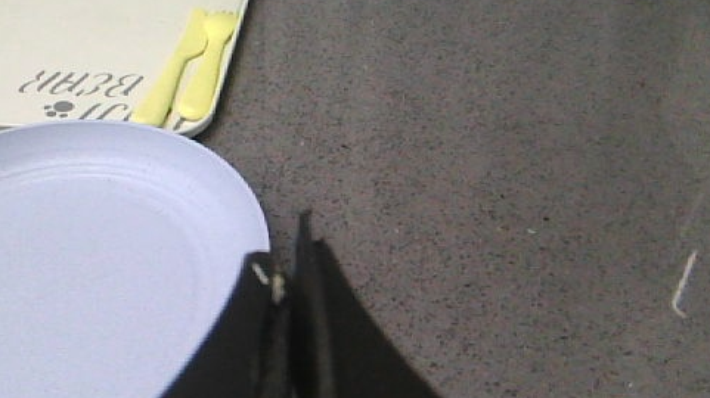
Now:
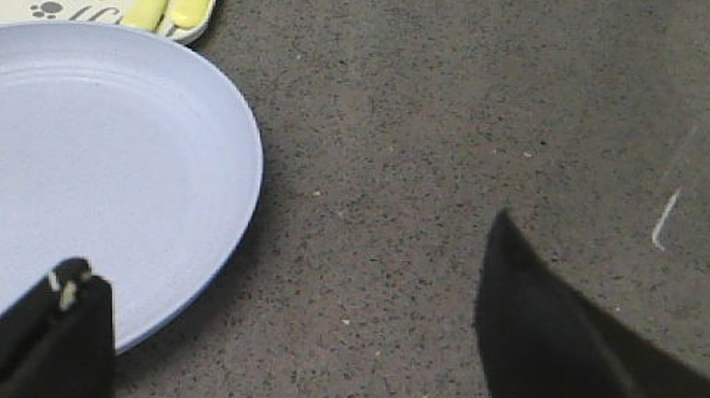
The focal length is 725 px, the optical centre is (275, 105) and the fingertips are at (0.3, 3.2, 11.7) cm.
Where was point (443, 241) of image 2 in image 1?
[452, 322]
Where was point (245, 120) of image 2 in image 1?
[252, 208]
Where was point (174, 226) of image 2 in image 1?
[186, 317]
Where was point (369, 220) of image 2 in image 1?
[378, 304]
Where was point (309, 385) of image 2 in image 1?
out of view
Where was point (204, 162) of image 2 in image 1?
[213, 252]
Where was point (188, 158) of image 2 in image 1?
[197, 248]
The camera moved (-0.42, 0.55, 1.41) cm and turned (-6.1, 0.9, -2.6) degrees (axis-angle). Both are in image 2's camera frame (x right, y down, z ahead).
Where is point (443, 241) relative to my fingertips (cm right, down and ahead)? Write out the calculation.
In image 1: (452, 322)
Lens distortion: small
Corrected for the turn = (452, 322) rotated by (6.1, -0.9, 2.6) degrees = (428, 247)
Parallax in x = 428 - 443 = -15 px
Pixels from centre = 428 - 275 = 153 px
Depth = (focal length * move right - pixels from centre * move ahead) / parallax = (725 * (-0.42) - 153 * 1.41) / (-15) = (-304.5 - 215.73) / (-15) = -520.23 / (-15) = 34.7 cm
Right of the camera = (x - centre x) * depth / focal length = (443 - 275) * 34.7 / 725 = 8.0 cm
Down from the camera = (y - centre y) * depth / focal length = (241 - 105) * 34.7 / 725 = 6.5 cm
Offset = (right, down, depth) - fingertips = (8.0, 6.5, 34.7) - (0.3, 3.2, 11.7) = (7.7, 3.3, 23.0) cm
Between the fingers? no
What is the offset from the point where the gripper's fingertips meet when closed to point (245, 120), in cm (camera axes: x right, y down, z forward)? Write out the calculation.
In image 1: (252, 208)
Lens distortion: small
Corrected for the turn = (252, 208) rotated by (6.1, -0.9, 2.6) degrees = (238, 129)
Parallax in y = 129 - 120 = 9 px, too small to triangulate
Estimated depth: about 36.1 cm
Right of the camera = (x - centre x) * depth / focal length = (245 - 275) * 36.1 / 725 = -1.5 cm
Down from the camera = (y - centre y) * depth / focal length = (120 - 105) * 36.1 / 725 = 0.7 cm
Offset = (right, down, depth) - fingertips = (-1.5, 0.7, 36.1) - (0.3, 3.2, 11.7) = (-1.8, -2.5, 24.4) cm
Between the fingers? no
